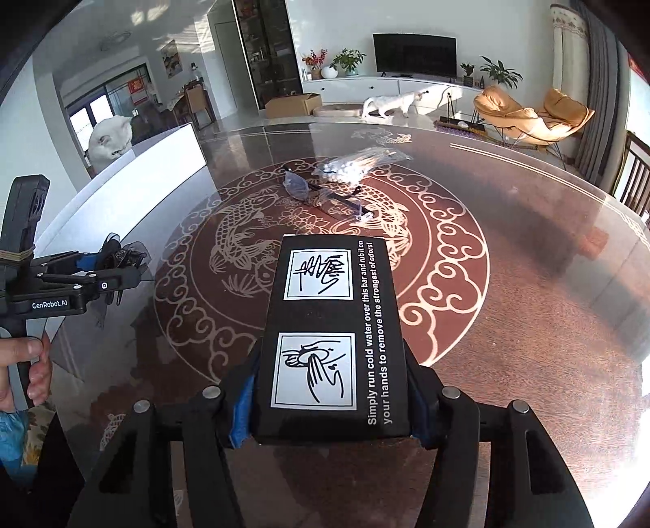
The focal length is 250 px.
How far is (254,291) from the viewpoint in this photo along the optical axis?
0.660 feet

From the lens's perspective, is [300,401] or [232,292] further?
[232,292]

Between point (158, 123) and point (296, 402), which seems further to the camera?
point (158, 123)

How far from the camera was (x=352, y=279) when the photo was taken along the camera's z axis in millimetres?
116

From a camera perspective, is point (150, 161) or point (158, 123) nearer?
point (150, 161)

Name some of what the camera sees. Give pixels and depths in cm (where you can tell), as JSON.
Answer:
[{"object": "white cat", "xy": [109, 140]}, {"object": "carp medallion", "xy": [233, 237], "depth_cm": 25.4}, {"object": "black box", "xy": [333, 332], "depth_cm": 9.8}]

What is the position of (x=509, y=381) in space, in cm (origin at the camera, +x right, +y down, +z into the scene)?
(11.9, 6.8, 12.3)

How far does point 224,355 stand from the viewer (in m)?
0.167

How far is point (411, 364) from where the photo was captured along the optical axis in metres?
0.091

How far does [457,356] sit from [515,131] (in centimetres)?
171.7

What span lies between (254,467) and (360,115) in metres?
2.709

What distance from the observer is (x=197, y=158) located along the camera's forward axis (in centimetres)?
41.0

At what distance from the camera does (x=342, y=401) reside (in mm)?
80

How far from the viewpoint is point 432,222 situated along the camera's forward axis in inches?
8.93

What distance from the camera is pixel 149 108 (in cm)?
294.3

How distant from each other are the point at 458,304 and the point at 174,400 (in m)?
0.225

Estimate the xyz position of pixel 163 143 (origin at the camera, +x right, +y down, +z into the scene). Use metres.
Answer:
(-0.297, -0.243, 0.324)

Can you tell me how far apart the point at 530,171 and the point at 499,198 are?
155mm
